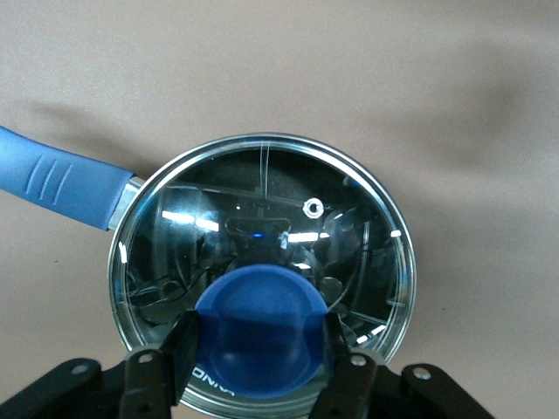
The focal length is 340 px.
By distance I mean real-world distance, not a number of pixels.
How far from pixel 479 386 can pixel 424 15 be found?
0.317 metres

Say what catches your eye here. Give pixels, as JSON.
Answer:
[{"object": "round glass lid", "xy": [261, 271]}]

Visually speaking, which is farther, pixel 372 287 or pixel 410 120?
pixel 410 120

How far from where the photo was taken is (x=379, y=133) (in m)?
0.260

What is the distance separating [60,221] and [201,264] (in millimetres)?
152

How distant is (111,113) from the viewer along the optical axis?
0.828 feet

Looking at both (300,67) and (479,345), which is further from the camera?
(479,345)

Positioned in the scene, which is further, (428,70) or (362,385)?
(428,70)

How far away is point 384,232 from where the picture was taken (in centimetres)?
18.4

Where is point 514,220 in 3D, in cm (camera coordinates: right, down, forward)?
(19.1, 0.6, 27.6)

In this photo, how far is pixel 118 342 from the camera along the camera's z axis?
288 mm

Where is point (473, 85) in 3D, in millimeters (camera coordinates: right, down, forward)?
(146, -97, 255)

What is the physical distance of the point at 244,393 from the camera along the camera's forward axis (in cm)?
14.7

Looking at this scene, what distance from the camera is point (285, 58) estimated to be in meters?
0.248

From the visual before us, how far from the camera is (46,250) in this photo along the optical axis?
27.1cm

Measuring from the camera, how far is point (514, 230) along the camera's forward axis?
27.7 centimetres

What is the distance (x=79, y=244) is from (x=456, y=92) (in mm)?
319
